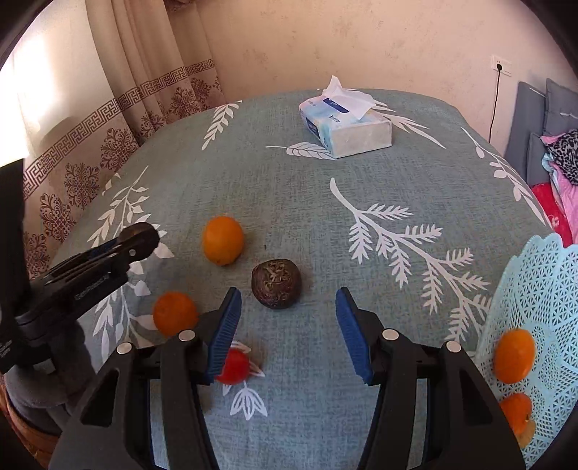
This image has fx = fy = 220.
| 3D distance between pixel (181, 201) and pixel (186, 94) | 60.0 cm |
| 3D distance between pixel (150, 170) and pixel (155, 388) | 37.4 cm |
| 3D distance between pixel (429, 345) and pixel (277, 311) | 11.9 cm |
| camera depth of pixel (186, 94) | 60.5 cm |
| pixel (429, 345) camera depth | 12.1 cm |
| range offset pixel (181, 201) behind pixel (155, 388) | 14.1 cm |
| depth order pixel (150, 170) vs pixel (431, 162) - farther | pixel (150, 170) |
| pixel (277, 311) depth | 16.4 cm |
